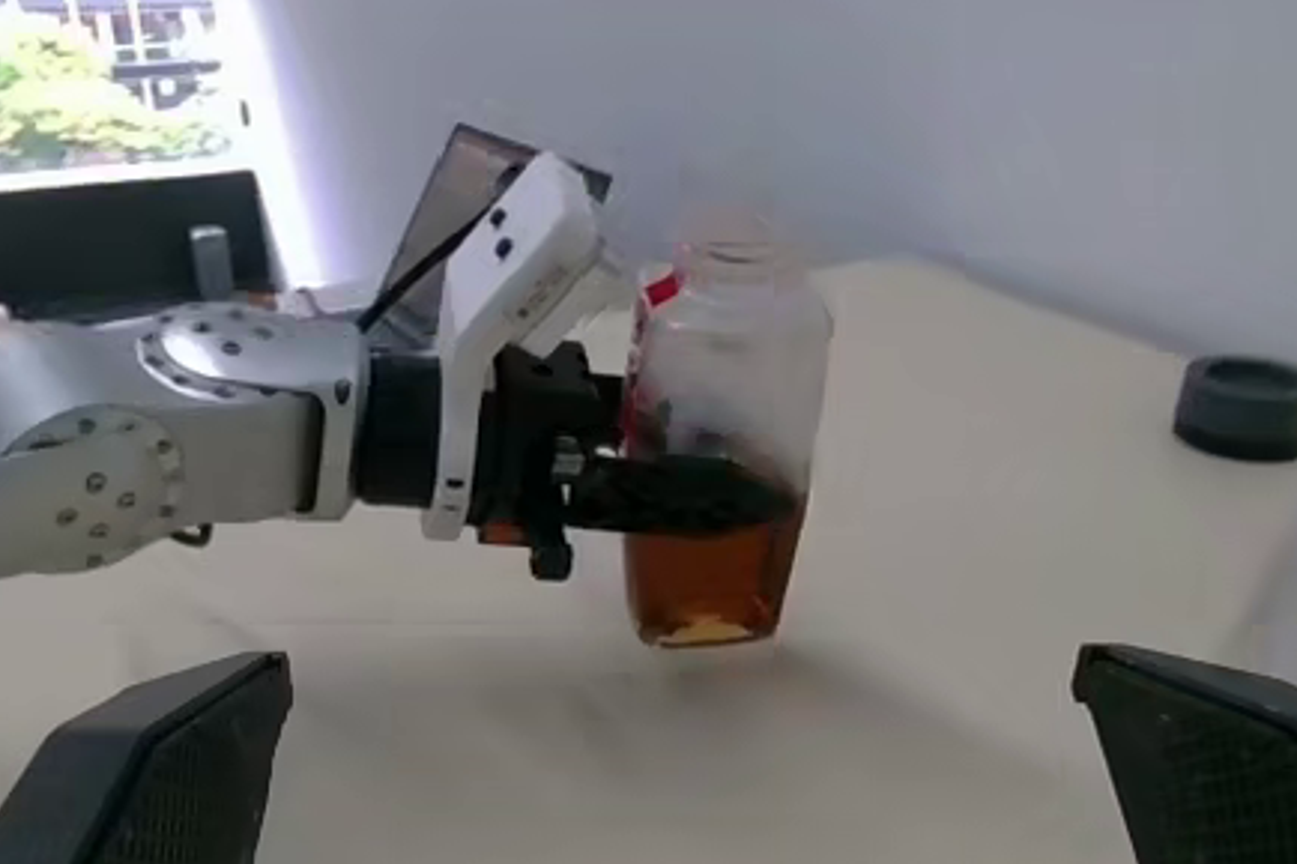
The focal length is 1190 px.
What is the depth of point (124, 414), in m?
0.311
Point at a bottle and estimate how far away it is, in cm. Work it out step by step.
Location: (733, 366)
Opposite edges: (686, 643), (754, 221)
Apparent size = √((754 − 686)² + (643 − 221)²) = 427 px
True size ≈ 14.7 cm
Depth = focal length × true size ÷ apparent size = 1190 × 14.7 ÷ 427 = 41.0 cm
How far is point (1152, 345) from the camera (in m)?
0.743
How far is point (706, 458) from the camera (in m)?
0.388
